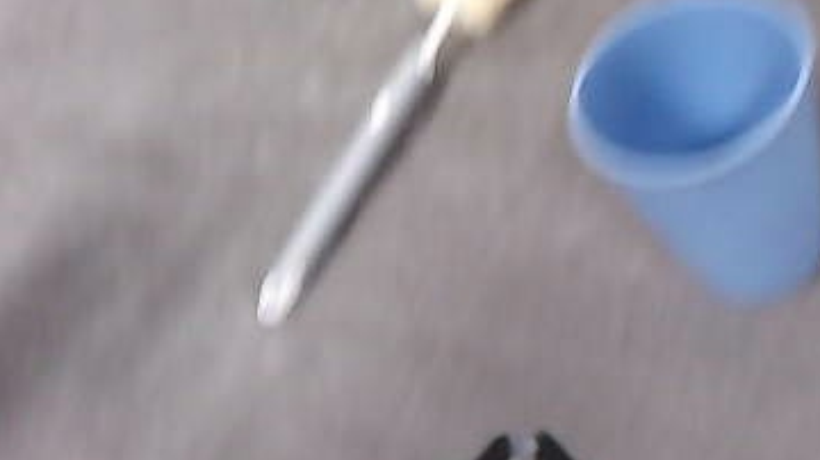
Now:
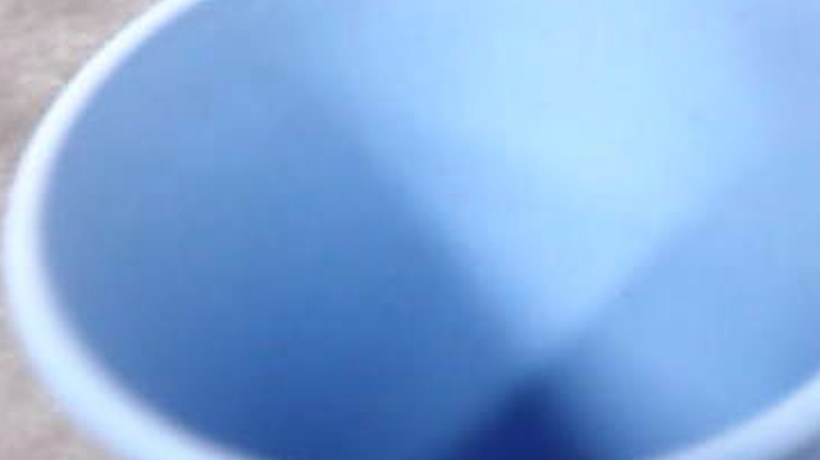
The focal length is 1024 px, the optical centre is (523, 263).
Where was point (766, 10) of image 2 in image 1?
[785, 19]
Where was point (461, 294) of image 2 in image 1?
[702, 107]
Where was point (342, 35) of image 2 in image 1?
[657, 33]
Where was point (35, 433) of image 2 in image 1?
[521, 179]
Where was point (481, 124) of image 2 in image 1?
[704, 51]
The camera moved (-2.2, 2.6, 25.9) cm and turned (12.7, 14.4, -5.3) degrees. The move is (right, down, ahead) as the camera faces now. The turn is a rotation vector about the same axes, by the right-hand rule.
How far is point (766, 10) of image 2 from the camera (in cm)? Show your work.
Match in image 1: (785, 19)
Lens distortion: small
Without the rotation = (785, 19) rotated by (-12.7, -14.4, 5.3) degrees = (528, 267)
Parallax in y = 267 - 10 = 257 px
Pixels from centre = 267 - 263 = 4 px
Depth = (focal length · move down - pixels from centre · move ahead) / parallax = (1024 · 2.6 - 4 · 25.9) / 257 = (2662.4 - 103.6) / 257 = 2558.8 / 257 = 10.0 cm
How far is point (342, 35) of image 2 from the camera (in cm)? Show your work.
Match in image 1: (657, 33)
Lens distortion: small
Without the rotation = (657, 33) rotated by (-12.7, -14.4, 5.3) degrees = (407, 266)
Parallax in y = 266 - 35 = 231 px
Pixels from centre = 266 - 263 = 3 px
Depth = (focal length · move down - pixels from centre · move ahead) / parallax = (1024 · 2.6 - 3 · 25.9) / 231 = (2662.4 - 77.7) / 231 = 2584.7 / 231 = 11.2 cm
